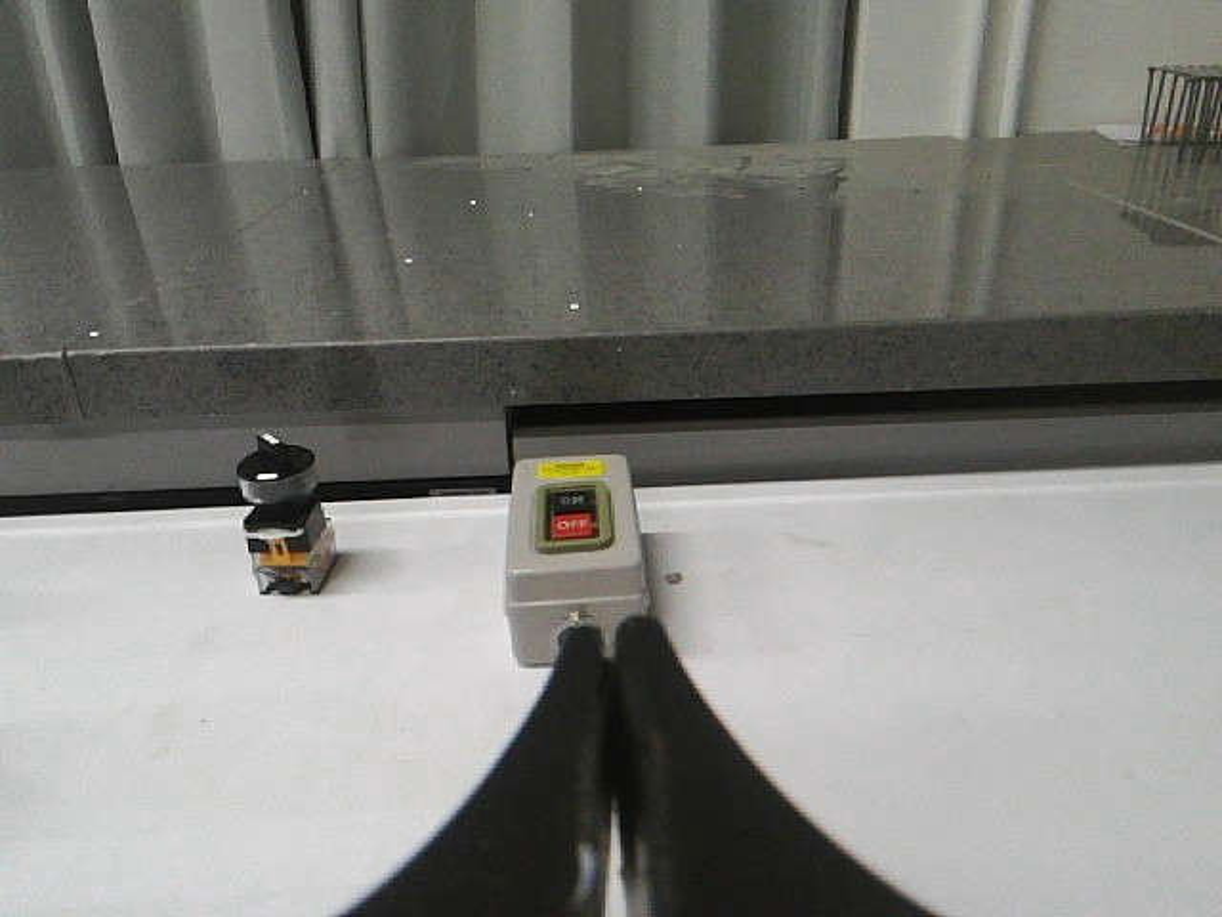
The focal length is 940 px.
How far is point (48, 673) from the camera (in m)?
0.406
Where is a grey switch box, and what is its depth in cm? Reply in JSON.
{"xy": [575, 562], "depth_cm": 38.1}
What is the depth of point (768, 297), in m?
0.544
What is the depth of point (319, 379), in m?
0.497
